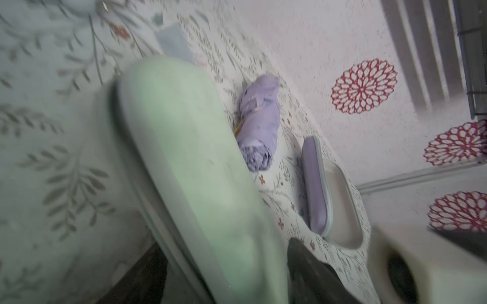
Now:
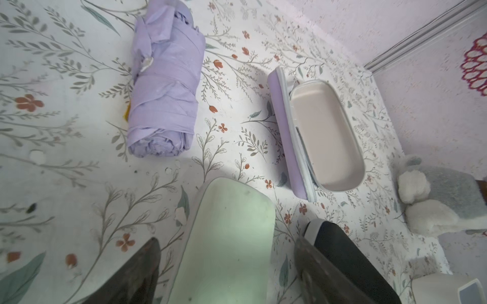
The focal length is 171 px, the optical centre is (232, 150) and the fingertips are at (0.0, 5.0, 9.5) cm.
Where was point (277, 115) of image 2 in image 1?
[308, 166]
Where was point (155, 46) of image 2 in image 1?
[263, 101]
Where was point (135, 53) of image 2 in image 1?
[251, 99]
